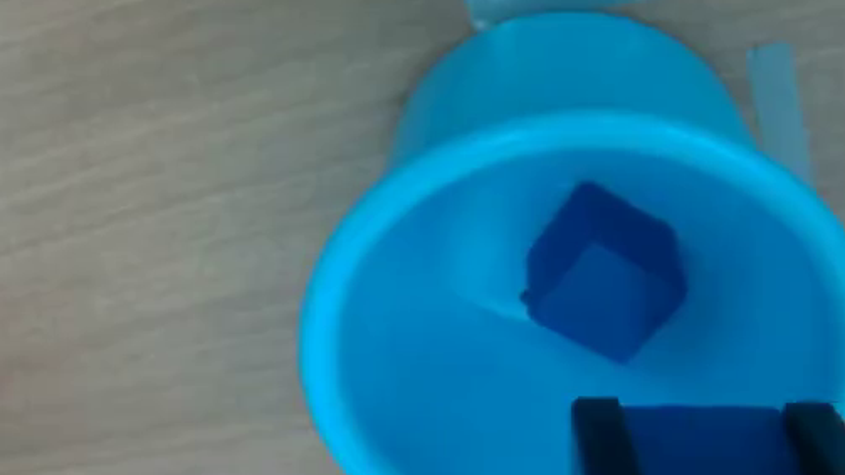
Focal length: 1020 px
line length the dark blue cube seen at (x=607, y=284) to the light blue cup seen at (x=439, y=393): 4.3 cm
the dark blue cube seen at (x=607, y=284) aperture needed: 3.6 cm
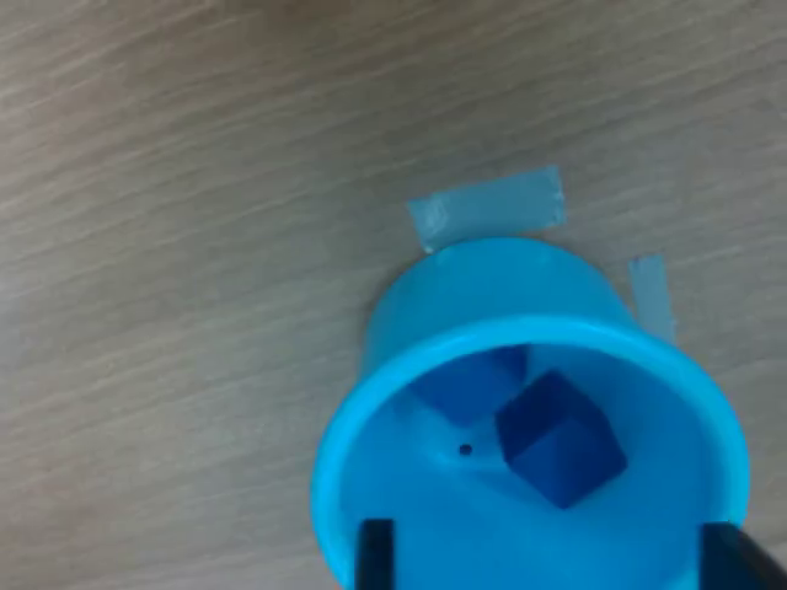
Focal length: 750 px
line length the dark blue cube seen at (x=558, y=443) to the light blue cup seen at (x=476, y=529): 3.8 cm
